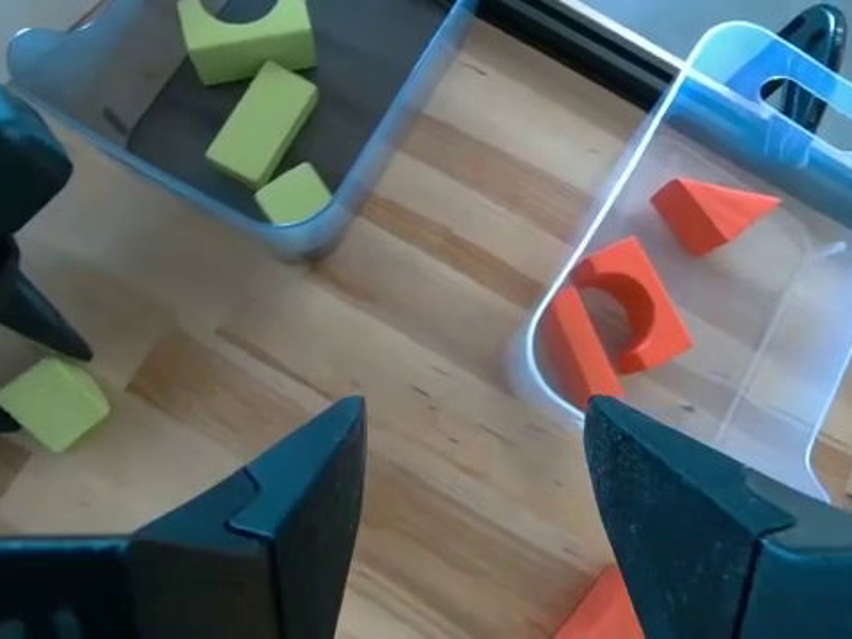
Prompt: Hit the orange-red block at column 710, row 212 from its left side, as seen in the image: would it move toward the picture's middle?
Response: No

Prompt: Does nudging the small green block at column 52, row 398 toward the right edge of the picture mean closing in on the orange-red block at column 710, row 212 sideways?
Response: Yes

